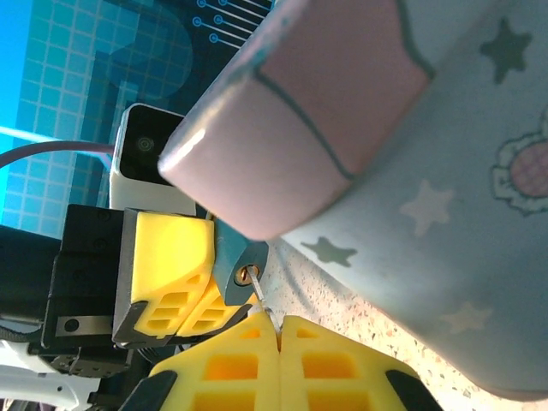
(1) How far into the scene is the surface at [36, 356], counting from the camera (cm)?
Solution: 25.1 centimeters
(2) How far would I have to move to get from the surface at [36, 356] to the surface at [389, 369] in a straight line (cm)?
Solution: 28.8 centimeters
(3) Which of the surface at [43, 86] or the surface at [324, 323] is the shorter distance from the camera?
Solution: The surface at [324, 323]
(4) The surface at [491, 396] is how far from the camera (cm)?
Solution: 11.1 centimeters
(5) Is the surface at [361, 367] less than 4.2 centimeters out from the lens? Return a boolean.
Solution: False
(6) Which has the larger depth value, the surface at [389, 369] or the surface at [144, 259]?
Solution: The surface at [144, 259]
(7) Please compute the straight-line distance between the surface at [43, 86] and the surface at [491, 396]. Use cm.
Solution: 78.4 centimeters
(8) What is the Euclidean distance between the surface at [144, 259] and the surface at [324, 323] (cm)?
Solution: 13.9 centimeters
